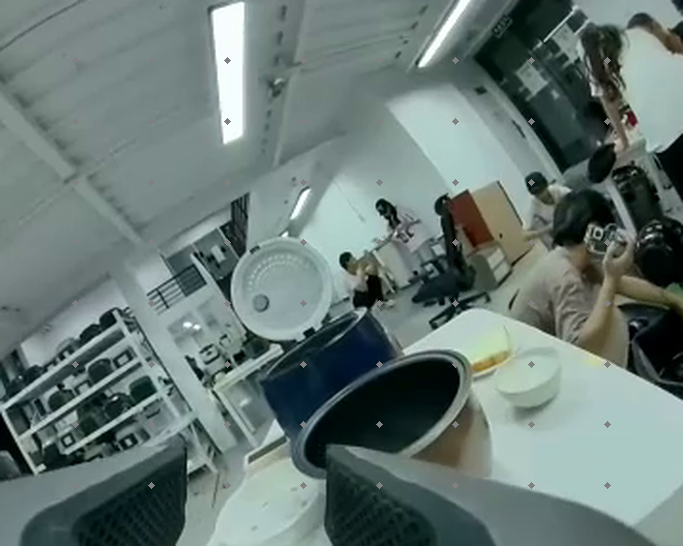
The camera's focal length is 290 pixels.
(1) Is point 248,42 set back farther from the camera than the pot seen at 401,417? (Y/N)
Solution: Y.
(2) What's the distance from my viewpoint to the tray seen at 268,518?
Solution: Approximately 0.39 m.
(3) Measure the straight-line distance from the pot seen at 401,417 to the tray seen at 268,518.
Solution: Approximately 0.29 m.
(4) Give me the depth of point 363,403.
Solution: Approximately 0.42 m.
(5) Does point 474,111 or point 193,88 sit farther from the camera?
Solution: Point 474,111.
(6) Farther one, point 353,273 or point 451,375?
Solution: Point 353,273.
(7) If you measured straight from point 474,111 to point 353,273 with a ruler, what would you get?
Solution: Approximately 2.83 m.
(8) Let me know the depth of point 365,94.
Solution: Approximately 3.45 m.
